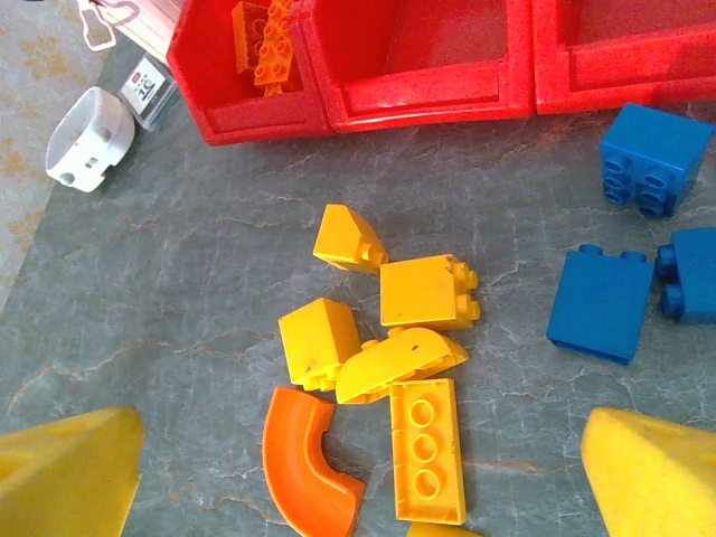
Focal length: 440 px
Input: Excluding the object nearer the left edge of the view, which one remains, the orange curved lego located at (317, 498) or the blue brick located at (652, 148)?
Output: the blue brick
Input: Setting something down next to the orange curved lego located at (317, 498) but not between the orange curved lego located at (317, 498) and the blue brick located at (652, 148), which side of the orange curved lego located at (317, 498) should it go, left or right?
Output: left
